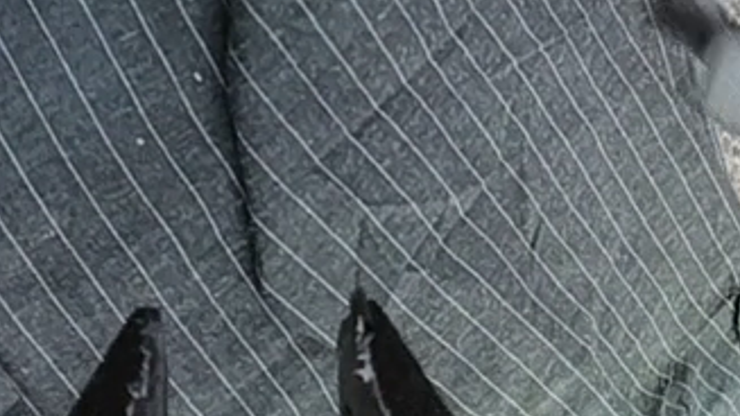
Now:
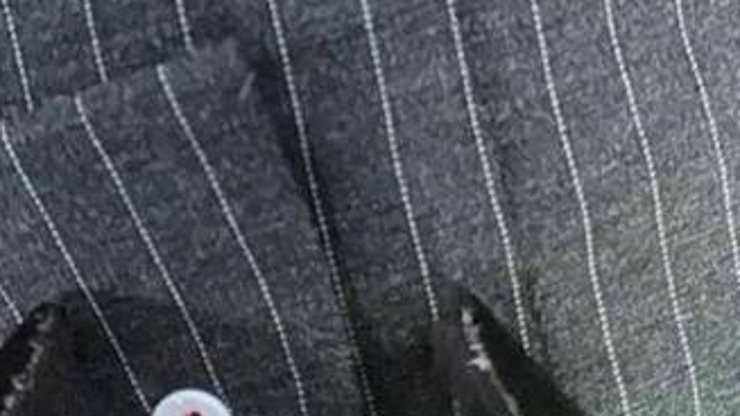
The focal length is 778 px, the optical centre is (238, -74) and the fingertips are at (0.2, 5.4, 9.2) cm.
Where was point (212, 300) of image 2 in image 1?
out of view
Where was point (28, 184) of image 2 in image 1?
out of view
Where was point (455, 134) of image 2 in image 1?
out of view
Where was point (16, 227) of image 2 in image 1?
out of view
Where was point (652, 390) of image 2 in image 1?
[59, 198]
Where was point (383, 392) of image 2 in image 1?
out of view
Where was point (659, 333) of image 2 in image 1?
[53, 165]
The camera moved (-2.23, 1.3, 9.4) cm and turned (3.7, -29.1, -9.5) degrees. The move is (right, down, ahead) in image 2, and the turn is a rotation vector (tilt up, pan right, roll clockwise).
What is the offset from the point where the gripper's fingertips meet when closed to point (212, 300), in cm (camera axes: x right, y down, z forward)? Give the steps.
In image 1: out of view, so can't triangulate
Depth by eye ~ 9.4 cm
Right of the camera ~ -0.3 cm
Down from the camera ~ 4.9 cm
Offset = (right, down, depth) - fingertips = (-0.3, 4.9, 9.4) - (0.2, 5.4, 9.2) = (-0.5, -0.5, 0.2) cm
Between the fingers? yes
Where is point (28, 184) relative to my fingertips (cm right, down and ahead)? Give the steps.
In image 1: out of view, so can't triangulate
Depth by eye ~ 9.6 cm
Right of the camera ~ -2.8 cm
Down from the camera ~ 3.4 cm
Offset = (right, down, depth) - fingertips = (-2.8, 3.4, 9.6) - (0.2, 5.4, 9.2) = (-3.0, -2.0, 0.4) cm
Between the fingers? maybe
